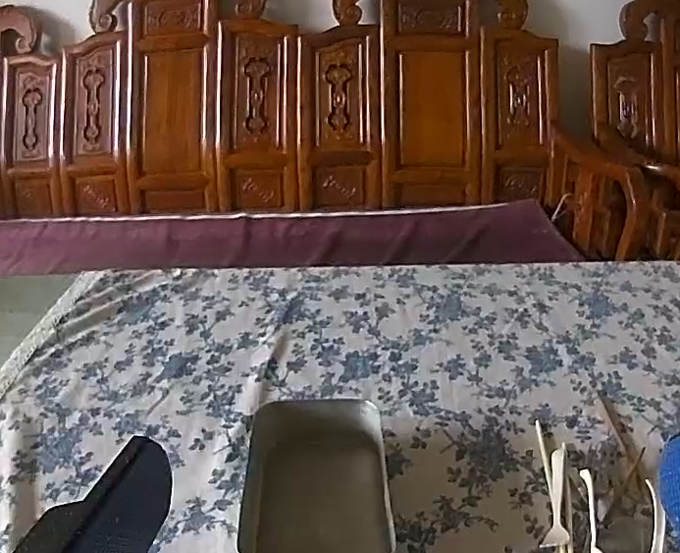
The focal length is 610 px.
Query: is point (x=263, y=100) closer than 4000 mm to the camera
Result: yes
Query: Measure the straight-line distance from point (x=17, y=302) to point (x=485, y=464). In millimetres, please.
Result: 768 mm
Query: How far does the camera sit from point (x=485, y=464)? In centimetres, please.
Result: 55.8 cm
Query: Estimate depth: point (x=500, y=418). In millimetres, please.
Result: 618 mm
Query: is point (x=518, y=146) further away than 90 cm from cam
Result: yes
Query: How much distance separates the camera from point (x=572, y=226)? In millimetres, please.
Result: 1362 mm
